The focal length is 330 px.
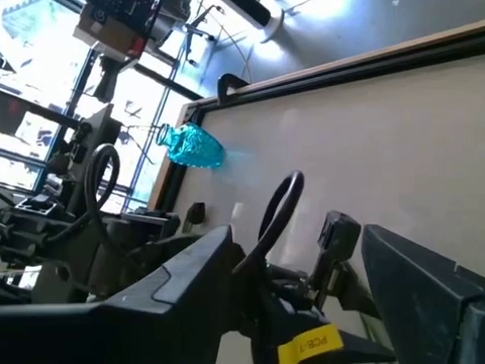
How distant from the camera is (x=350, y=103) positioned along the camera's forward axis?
1.463 feet

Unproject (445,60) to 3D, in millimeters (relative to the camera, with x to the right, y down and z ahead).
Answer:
(228, -136, 346)

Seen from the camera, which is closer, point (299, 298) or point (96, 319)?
point (96, 319)

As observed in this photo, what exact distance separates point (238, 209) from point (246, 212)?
2.7 cm

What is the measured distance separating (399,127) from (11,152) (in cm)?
330.7

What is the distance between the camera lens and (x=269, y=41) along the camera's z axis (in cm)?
248.8

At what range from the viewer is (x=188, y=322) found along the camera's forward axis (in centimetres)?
6.4

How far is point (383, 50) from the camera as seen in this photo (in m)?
0.424

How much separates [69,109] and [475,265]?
362.0cm

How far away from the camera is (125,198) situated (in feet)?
10.481

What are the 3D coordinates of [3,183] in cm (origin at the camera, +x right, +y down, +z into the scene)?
(-190.3, 1.2, 280.6)

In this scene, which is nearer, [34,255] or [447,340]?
[447,340]

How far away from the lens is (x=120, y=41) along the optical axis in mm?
2219

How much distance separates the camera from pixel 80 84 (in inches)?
131.69

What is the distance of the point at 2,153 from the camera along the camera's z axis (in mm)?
2885

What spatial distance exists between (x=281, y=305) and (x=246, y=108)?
51.2 cm

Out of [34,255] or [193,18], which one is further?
[193,18]
